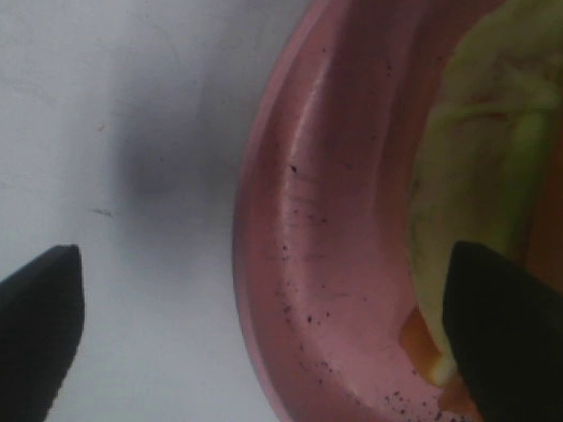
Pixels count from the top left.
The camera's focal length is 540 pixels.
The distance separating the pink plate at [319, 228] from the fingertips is 4.7 cm.
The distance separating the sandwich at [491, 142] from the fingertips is 6.7 cm.
